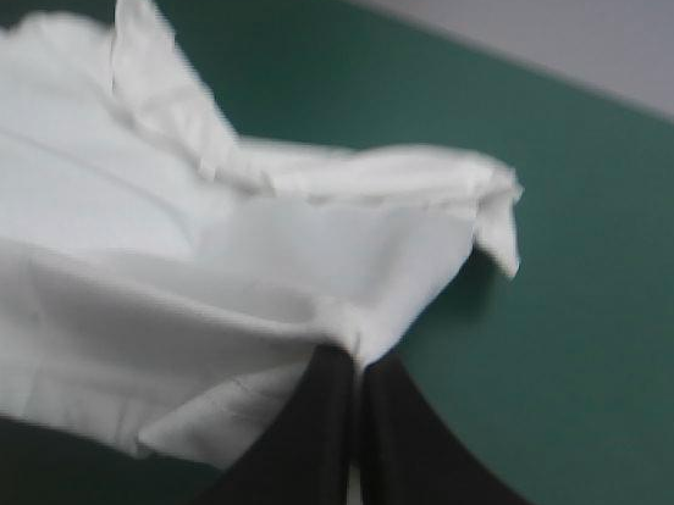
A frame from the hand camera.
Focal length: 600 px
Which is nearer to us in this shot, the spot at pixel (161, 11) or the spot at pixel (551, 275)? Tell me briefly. Going with the spot at pixel (551, 275).
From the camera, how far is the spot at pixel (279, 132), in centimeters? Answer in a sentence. Its depth is about 57.6 cm.
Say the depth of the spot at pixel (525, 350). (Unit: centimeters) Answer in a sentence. It's roughly 50.5 cm from the lens.
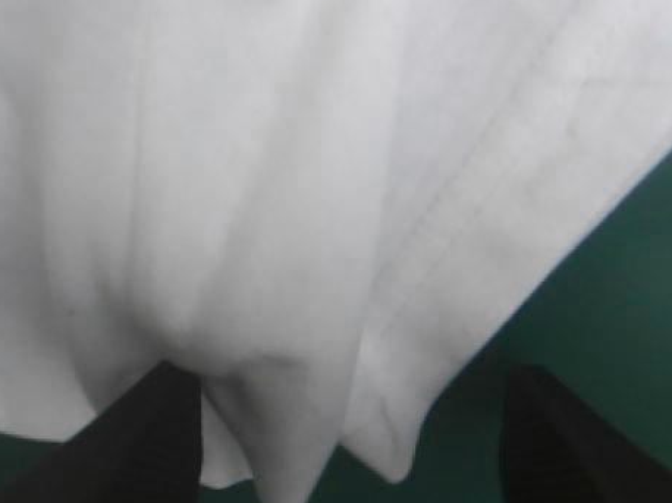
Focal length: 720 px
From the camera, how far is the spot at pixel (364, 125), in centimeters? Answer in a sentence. Its depth is about 10.3 cm.
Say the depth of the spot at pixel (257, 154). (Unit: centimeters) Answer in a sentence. It's roughly 10.6 cm from the lens.
